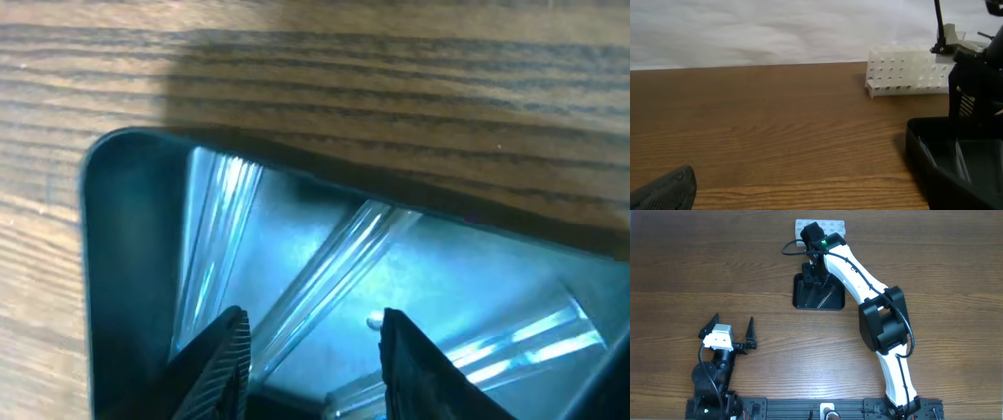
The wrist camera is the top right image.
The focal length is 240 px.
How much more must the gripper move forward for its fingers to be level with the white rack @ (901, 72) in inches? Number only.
15.0
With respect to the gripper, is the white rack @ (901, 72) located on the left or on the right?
right
